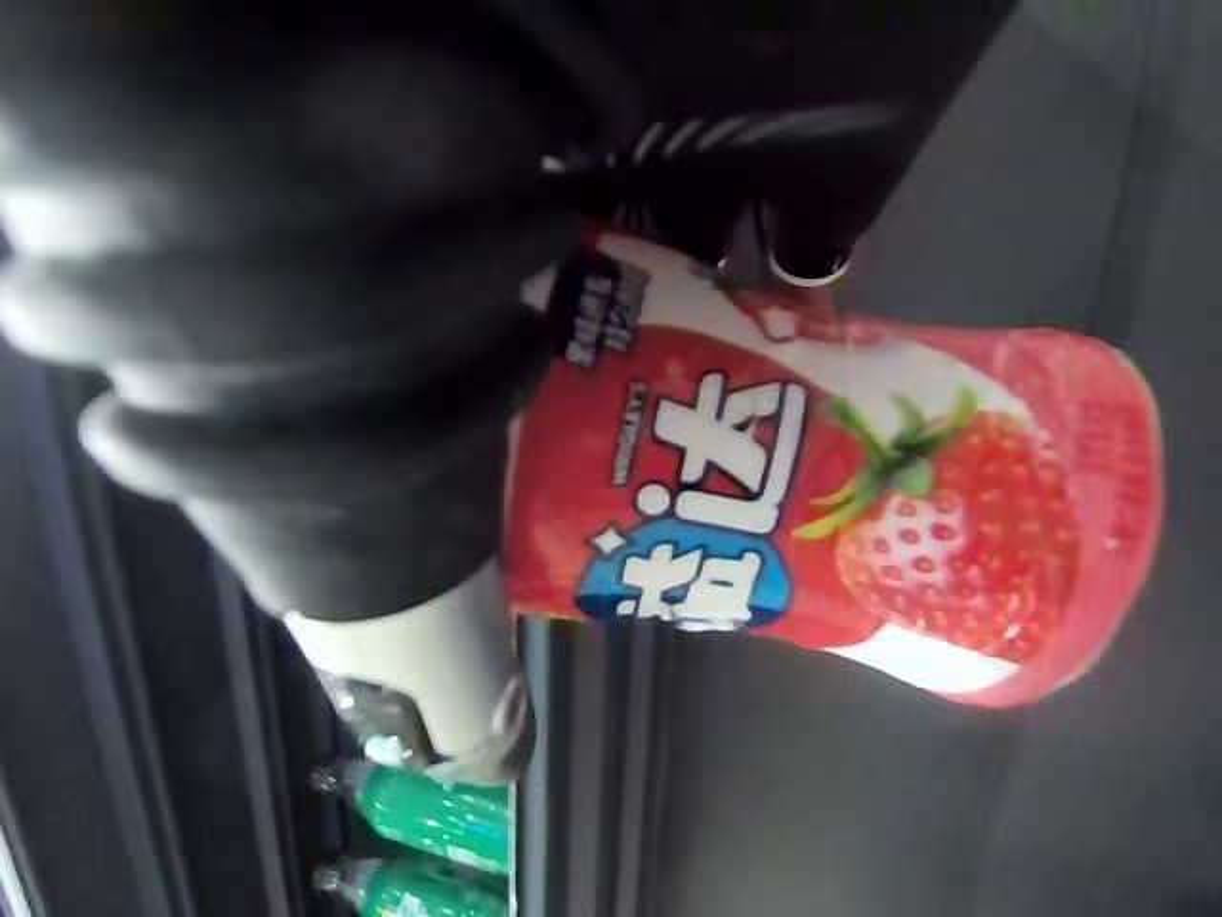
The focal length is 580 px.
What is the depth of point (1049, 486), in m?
0.09
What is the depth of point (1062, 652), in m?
0.09
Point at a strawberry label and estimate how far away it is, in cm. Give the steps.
Position in the image: (927, 505)
Opposite edges: (794, 641), (860, 318)
Apparent size = sqrt((860 - 794)^2 + (641 - 318)^2) = 330 px
True size: about 5.1 cm
Distance from the camera = focal length * true size / apparent size = 580 * 5.1 / 330 = 9.0 cm
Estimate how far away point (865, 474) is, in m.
0.09
